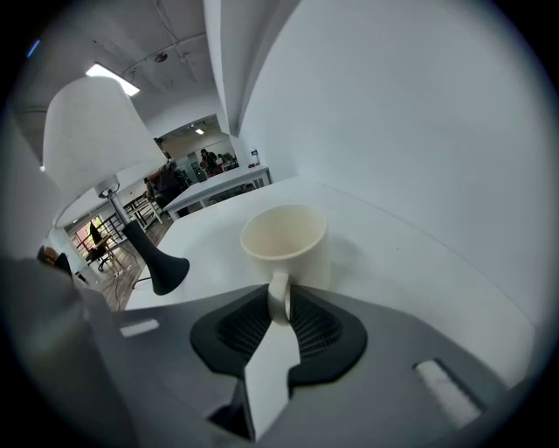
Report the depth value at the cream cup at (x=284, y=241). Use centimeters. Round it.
~16 centimetres
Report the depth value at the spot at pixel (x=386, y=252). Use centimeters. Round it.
~17 centimetres
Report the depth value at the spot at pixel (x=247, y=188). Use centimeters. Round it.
~326 centimetres
